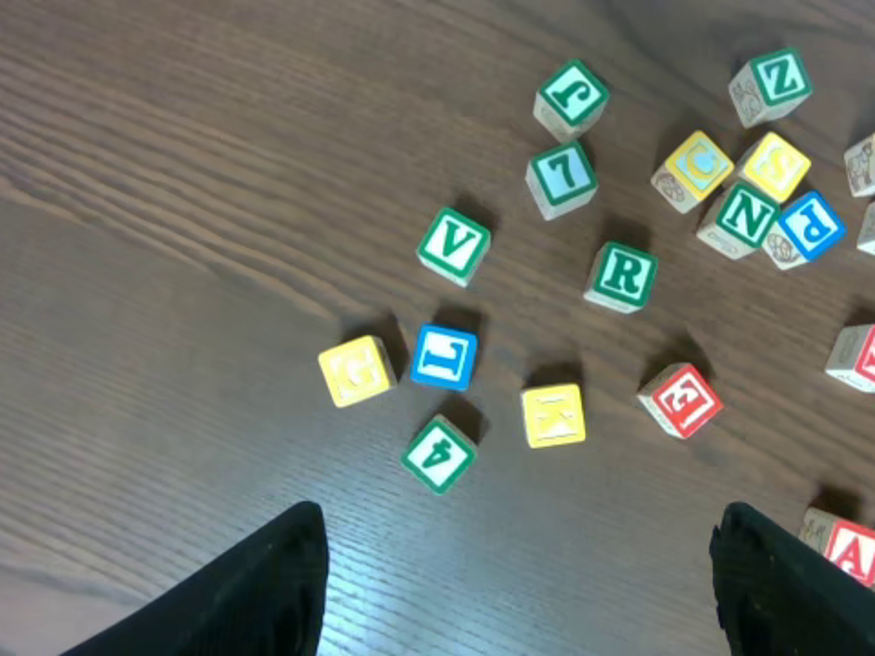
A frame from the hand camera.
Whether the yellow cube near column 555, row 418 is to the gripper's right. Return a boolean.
True
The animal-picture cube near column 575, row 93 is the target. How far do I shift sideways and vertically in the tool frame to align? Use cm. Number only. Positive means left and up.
-3.2, 4.5
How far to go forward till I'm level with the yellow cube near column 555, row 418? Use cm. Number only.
19.0
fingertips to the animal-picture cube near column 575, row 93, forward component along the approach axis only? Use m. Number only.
0.281
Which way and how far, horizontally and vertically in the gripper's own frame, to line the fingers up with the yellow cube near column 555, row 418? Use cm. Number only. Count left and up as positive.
-2.1, -10.8
